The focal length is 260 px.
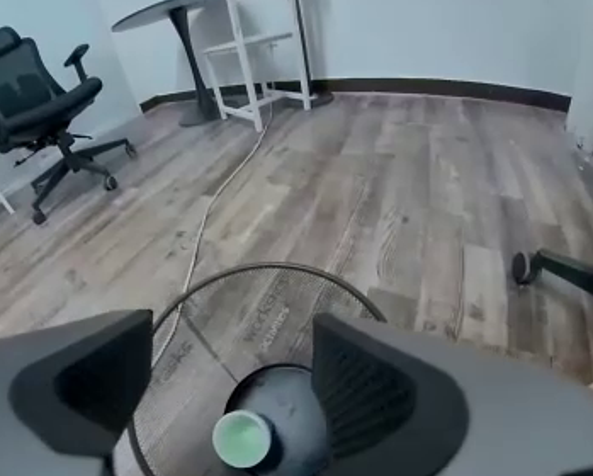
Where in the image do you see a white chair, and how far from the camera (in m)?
(250,17), 1.224 m

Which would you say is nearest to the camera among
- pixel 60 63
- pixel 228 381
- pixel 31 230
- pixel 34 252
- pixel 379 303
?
pixel 228 381

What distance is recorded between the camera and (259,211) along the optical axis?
764mm

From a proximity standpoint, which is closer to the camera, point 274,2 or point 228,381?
point 228,381

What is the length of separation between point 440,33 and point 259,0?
3.464 ft

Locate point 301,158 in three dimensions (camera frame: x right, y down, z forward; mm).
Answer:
(26, -298, 952)

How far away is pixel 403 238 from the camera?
25.10 inches

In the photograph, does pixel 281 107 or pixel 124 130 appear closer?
pixel 281 107

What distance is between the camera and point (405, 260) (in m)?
0.593

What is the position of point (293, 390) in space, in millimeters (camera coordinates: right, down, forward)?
(3, 263, 429)

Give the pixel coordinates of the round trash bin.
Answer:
[169,332]

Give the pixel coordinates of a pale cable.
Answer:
[208, 204]

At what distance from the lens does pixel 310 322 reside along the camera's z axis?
1.691 feet

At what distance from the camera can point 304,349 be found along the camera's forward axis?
0.477 meters

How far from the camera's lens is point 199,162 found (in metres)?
1.029

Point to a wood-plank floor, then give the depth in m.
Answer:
(434,169), 0.821 m

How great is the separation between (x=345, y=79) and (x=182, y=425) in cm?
171.8

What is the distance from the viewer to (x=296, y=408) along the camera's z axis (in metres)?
0.408

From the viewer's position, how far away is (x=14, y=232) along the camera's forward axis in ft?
2.543

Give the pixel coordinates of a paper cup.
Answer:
[247, 441]

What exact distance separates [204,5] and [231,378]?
1969mm

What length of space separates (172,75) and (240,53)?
4.566 ft
